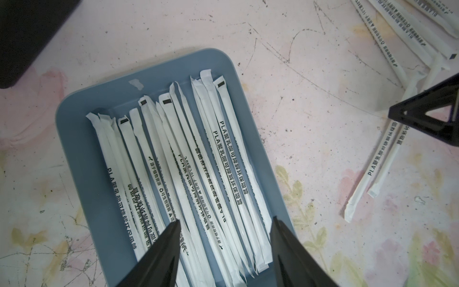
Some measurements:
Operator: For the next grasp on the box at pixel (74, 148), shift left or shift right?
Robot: left
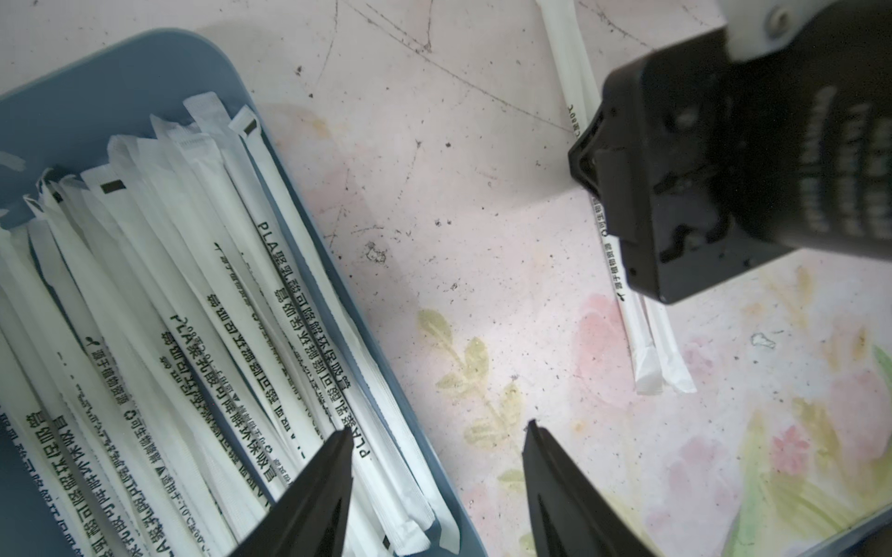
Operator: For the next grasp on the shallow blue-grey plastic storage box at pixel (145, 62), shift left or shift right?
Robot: left
